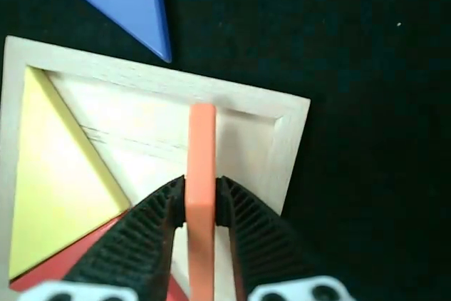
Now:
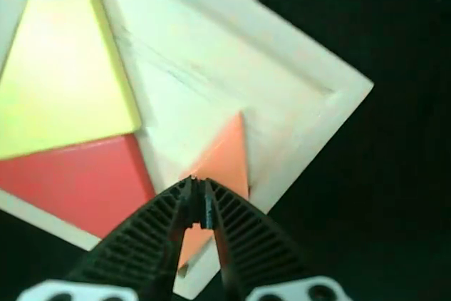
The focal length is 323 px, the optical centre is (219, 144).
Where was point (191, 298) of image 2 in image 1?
out of view
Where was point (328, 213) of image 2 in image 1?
[378, 255]
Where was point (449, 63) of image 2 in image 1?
[438, 74]
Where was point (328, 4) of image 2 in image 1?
[300, 60]
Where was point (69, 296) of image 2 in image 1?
on the gripper
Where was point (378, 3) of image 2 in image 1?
[345, 46]
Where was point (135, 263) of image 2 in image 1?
on the gripper
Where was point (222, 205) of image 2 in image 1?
on the gripper
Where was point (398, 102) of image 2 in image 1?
[403, 124]
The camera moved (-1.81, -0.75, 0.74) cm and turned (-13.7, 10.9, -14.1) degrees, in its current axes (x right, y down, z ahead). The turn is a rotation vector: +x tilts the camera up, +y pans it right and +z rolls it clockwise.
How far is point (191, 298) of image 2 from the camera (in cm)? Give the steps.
Same point in image 1: out of view, so can't triangulate
Estimated depth ~ 15.5 cm
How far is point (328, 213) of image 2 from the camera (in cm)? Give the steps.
Same point in image 1: (378, 255)
Lens distortion: small
Without the rotation = (378, 255) rotated by (13.7, -10.9, 14.1) degrees = (282, 194)
Parallax in x = 282 - 328 = -46 px
Pixels from centre = 282 - 219 = 63 px
Depth = (focal length * move right - pixels from centre * move ahead) / parallax = (323 * (-1.81) - 63 * 0.74) / (-46) = (-584.63 - 46.62) / (-46) = -631.25 / (-46) = 13.7 cm
